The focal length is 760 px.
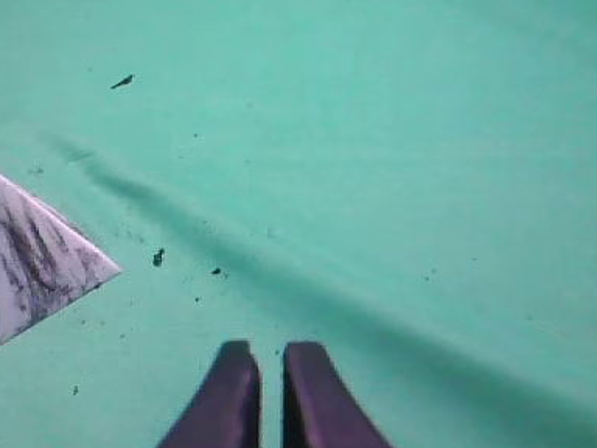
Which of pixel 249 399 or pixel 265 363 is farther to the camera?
pixel 265 363

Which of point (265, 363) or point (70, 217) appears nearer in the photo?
point (265, 363)

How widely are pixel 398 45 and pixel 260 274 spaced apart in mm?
204

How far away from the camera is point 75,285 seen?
1.060ft

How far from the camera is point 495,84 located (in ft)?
1.371

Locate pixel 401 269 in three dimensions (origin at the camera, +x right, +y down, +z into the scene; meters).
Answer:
(0.043, 0.019, 0.319)

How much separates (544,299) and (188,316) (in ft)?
0.457

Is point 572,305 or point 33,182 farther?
point 33,182

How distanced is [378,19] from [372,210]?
0.191 metres

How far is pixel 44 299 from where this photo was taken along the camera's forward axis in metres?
0.316

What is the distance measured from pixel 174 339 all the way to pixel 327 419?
0.216 metres

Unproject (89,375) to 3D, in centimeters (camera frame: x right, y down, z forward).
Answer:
(-7.9, 5.7, 29.1)

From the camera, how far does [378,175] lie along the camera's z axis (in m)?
0.367

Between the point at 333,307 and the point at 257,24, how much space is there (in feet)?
0.856

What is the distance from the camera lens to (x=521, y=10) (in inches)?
18.92

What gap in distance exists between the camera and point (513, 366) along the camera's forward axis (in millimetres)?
278

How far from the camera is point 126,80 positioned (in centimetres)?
46.2

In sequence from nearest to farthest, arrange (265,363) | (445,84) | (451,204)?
(265,363) → (451,204) → (445,84)

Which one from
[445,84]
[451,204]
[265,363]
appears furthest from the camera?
[445,84]

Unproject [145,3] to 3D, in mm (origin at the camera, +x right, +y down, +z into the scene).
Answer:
(-112, -161, 545)

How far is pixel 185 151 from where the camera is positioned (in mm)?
398

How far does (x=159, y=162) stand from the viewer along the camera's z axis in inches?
15.40

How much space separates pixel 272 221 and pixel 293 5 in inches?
8.93
